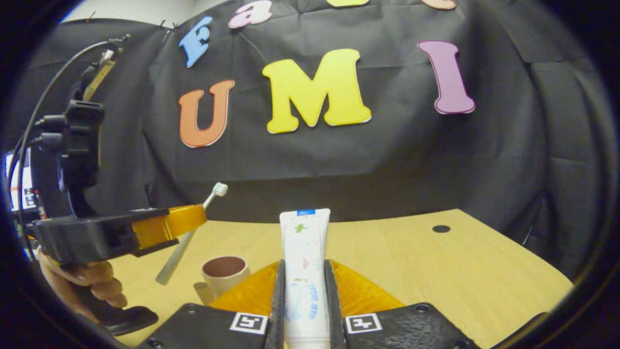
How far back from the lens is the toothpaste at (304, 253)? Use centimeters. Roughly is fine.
Roughly 13 cm

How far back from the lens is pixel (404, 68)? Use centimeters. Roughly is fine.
Roughly 54 cm

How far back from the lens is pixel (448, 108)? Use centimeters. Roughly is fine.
Roughly 50 cm

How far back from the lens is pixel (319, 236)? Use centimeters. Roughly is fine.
Roughly 14 cm

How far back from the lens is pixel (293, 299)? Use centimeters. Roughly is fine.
Roughly 10 cm

